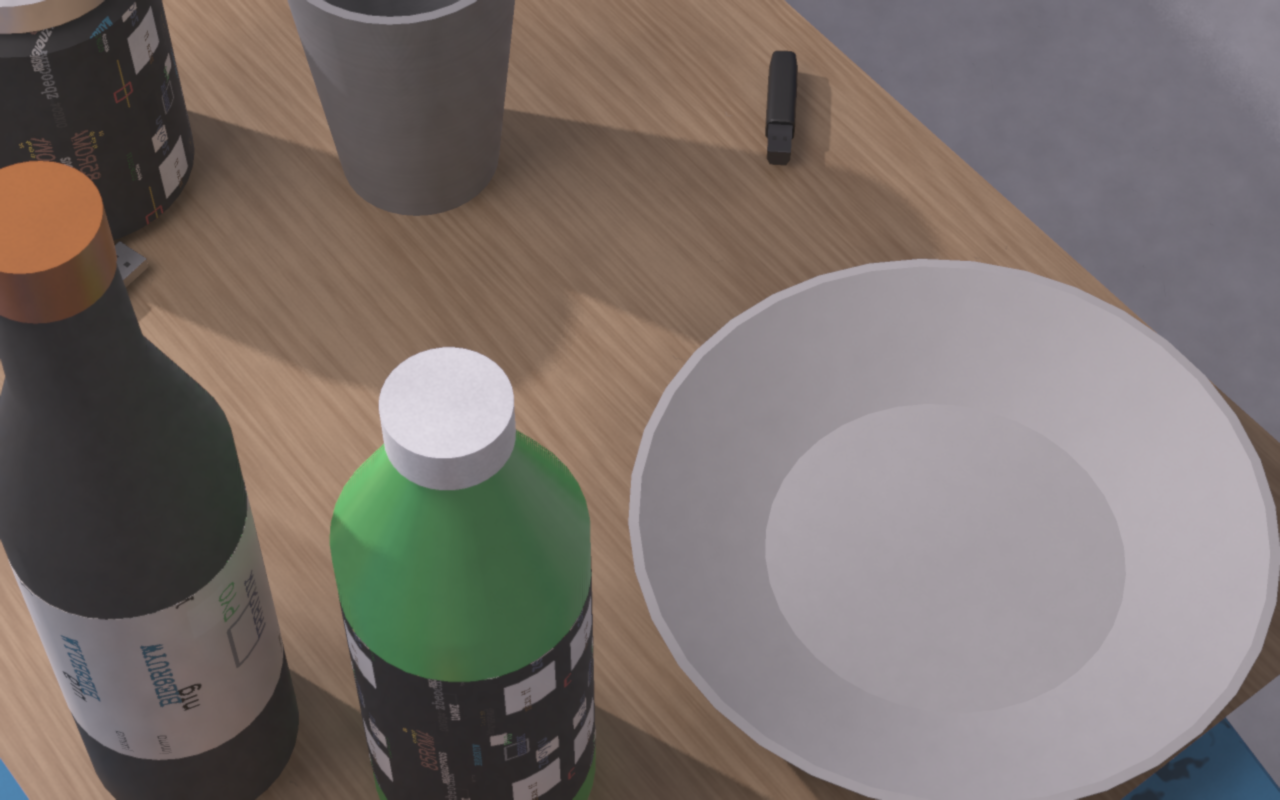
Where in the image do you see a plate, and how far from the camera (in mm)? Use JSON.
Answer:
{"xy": [954, 534], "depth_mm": 722}

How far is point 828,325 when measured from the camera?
74.9cm

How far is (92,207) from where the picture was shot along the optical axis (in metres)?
0.50

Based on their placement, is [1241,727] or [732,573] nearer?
[732,573]

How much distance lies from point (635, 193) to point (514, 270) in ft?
0.17

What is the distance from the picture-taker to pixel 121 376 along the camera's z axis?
53.0cm

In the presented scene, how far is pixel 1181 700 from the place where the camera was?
26.47 inches

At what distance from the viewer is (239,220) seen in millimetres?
795

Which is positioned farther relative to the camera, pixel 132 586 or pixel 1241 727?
pixel 1241 727

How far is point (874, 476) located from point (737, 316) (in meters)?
0.07

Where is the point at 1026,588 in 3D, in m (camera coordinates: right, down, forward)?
(0.114, 0.056, 0.711)

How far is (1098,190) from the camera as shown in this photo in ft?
6.39

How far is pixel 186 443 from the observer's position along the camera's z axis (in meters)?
0.56

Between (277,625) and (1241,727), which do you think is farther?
(1241,727)

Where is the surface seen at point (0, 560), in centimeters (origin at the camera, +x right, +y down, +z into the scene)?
(-19.1, 4.8, 72.0)

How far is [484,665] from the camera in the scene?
1.875 ft

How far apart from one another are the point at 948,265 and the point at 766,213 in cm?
7.3

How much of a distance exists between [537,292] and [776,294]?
0.08 m
